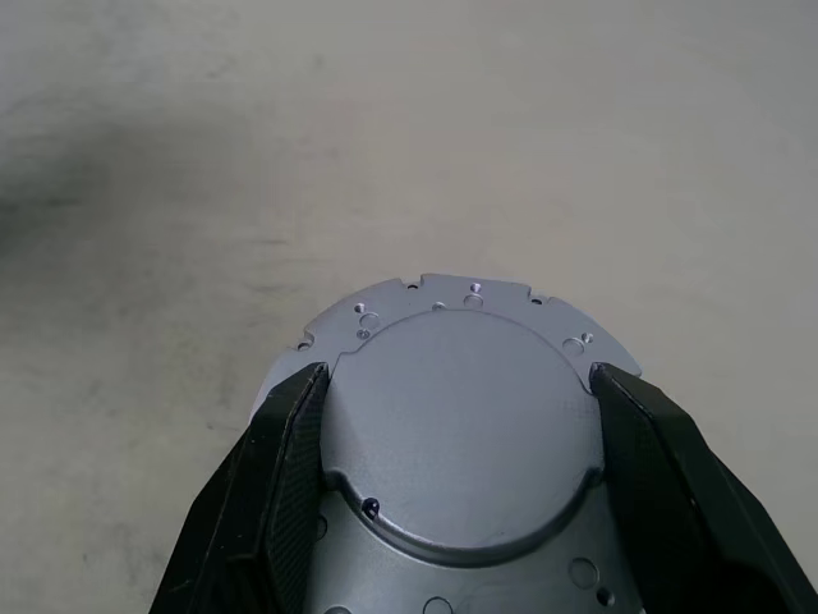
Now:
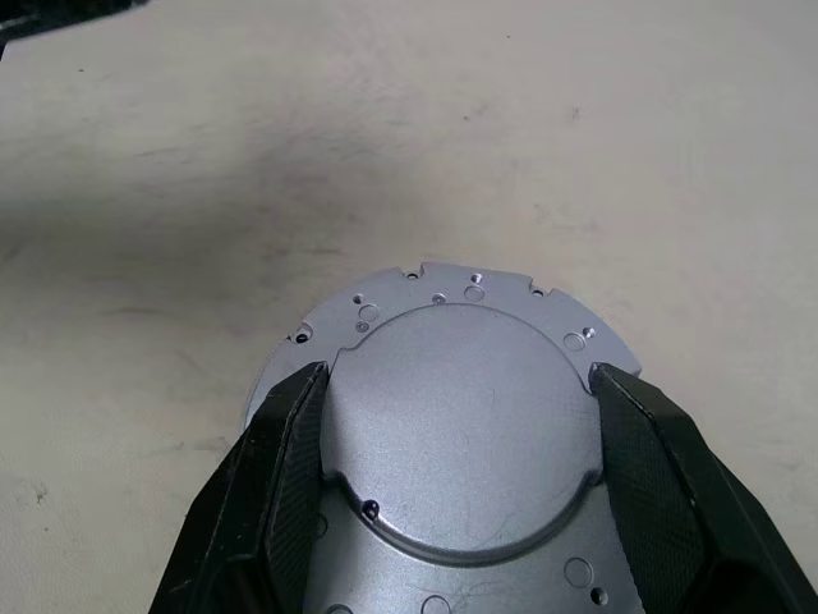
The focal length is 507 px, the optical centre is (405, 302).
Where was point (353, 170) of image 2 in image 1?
[112, 132]
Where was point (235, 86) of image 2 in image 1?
out of view
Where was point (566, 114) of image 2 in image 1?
[318, 69]
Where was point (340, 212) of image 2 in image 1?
[100, 170]
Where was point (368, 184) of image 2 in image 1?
[128, 143]
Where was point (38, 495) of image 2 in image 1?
out of view
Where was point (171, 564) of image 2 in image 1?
on the gripper
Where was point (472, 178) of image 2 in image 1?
[230, 128]
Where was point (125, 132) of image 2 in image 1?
out of view
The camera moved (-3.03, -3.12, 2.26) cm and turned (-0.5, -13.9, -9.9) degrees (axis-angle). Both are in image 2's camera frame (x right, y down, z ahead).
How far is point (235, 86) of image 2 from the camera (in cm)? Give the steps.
In image 1: out of view, so can't triangulate
Estimated depth: about 21.0 cm
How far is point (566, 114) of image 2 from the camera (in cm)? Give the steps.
In image 1: (318, 69)
Lens distortion: small
Without the rotation = (318, 69) rotated by (0.5, 13.9, 9.9) degrees = (483, 63)
Parallax in x = 483 - 566 = -83 px
Pixels from centre = 483 - 405 = 78 px
Depth = (focal length * move right - pixels from centre * move ahead) / parallax = (507 * (-3.03) - 78 * 2.26) / (-83) = (-1536.21 - 176.28) / (-83) = -1712.49 / (-83) = 20.6 cm
